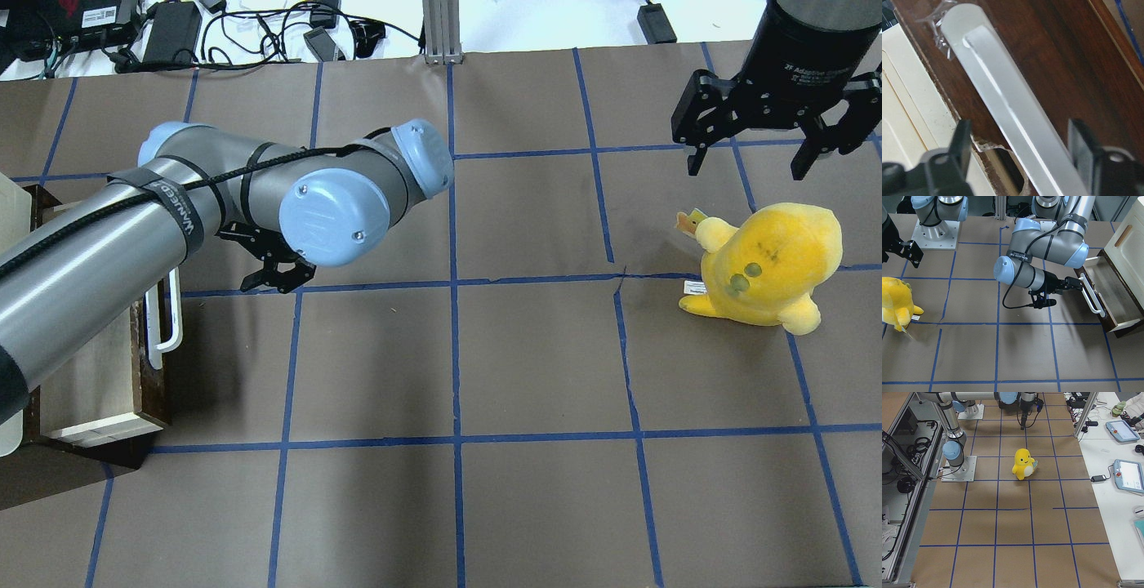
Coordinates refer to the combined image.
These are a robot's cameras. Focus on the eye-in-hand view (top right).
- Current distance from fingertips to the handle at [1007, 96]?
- 0.027 metres.
